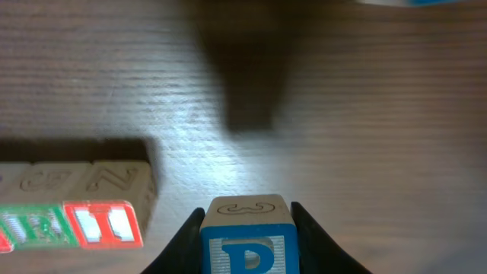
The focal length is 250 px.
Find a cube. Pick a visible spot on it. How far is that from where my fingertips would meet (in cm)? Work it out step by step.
Where the fingertips would meet: pixel (240, 226), depth ≈ 9.5 cm
Cube: pixel (249, 232), depth ≈ 7.3 cm
Ahead = object depth − fingertip depth = 7.3 − 9.5 = -2.2 cm
Right of the fingertips ≈ 0.3 cm
Down from the fingertips ≈ -0.6 cm
Distance = √(ahead² + right² + down²) = √((-2.2)² + 0.3² + (-0.6)²) = 2.3 cm
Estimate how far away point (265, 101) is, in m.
0.117
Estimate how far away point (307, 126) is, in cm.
12.5
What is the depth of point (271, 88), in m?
0.114
